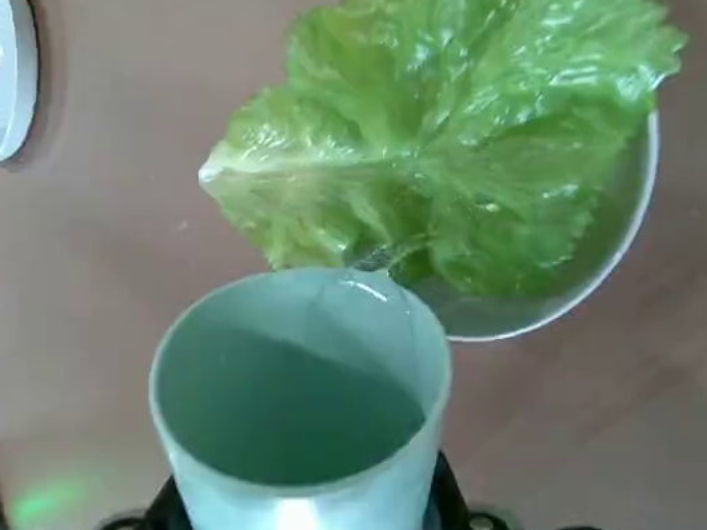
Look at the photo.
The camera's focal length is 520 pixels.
Which one is less deep in the scene, the green cup located at <302, 417> or the point at <208, 91>?
the green cup located at <302, 417>

Which one is less deep in the scene, the point at <652, 394> or the smaller grey dish located at <592, 266>?
the smaller grey dish located at <592, 266>

Which one is less deep in the scene, the point at <102, 455> or the point at <534, 319>?
the point at <534, 319>

Which one is less deep in the scene, the point at <107, 413> or the point at <286, 311>?
the point at <286, 311>

How far away from the viewer does the point at <514, 190> sit?
158 mm

How far does the smaller grey dish located at <592, 266> sit from the point at <514, 190>?
32 mm

how far away is the green cup located at <302, 417> from the point at <652, 394>
128 mm

Straight-line distance, the point at <102, 455> to the point at <534, 319>?
414 mm

